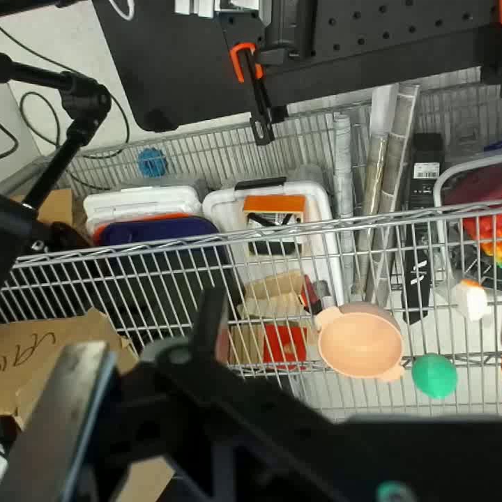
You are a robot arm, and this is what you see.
Operator: How wide should I open the fingers to get around the green plush toy? Roughly is fine. Tell me briefly.
Robot: For the green plush toy, the width is 6 cm.
Operator: How wide should I open the fingers to get around the pink pot? Roughly is fine. Tell me briefly.
Robot: For the pink pot, the width is 12 cm.
Operator: Where along the depth axis is the green plush toy, counting from the camera? Roughly is fine. Answer in a sentence.
Robot: The distance between the camera and the green plush toy comes out to 75 cm.
Operator: please estimate depth for the pink pot
Roughly is fine. Answer in a sentence.
Robot: Seen from the camera, the pink pot lies at a depth of 72 cm.
